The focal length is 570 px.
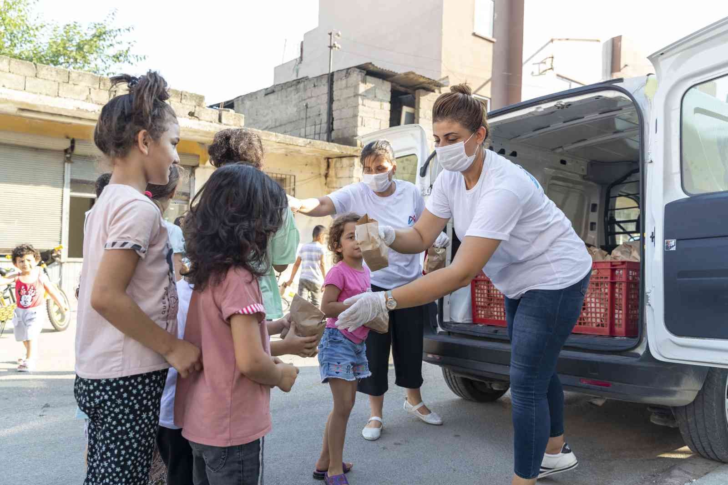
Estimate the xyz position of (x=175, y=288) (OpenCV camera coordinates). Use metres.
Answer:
(-0.65, 0.16, 1.96)

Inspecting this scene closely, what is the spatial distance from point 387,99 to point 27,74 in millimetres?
8319

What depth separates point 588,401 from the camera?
4.92 m

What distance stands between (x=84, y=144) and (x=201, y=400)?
34.2 ft

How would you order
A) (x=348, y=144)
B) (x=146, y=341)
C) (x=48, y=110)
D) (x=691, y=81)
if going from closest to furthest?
(x=146, y=341), (x=691, y=81), (x=48, y=110), (x=348, y=144)

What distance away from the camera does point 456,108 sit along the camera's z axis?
2.77 m

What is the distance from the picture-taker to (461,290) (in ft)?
15.1

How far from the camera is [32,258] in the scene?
21.8ft

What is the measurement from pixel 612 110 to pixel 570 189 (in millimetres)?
2188

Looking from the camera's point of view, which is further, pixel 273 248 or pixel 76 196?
pixel 76 196

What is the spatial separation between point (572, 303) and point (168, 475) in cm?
194

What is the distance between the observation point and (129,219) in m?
1.72

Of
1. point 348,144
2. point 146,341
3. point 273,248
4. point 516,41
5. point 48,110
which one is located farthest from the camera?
point 516,41

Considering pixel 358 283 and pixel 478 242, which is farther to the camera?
pixel 358 283

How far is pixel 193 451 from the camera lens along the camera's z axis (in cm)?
195

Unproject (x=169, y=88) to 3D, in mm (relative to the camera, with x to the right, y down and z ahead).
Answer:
(-671, -532, 1979)

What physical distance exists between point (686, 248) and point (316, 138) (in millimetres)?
13309

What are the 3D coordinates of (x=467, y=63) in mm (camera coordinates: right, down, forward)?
(3479, -6003, 19266)

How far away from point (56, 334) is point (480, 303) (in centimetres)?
672

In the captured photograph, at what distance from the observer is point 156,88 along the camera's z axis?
187 cm

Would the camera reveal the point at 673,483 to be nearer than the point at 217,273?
No

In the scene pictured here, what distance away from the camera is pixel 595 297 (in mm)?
4004

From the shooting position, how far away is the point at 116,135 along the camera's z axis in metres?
1.85
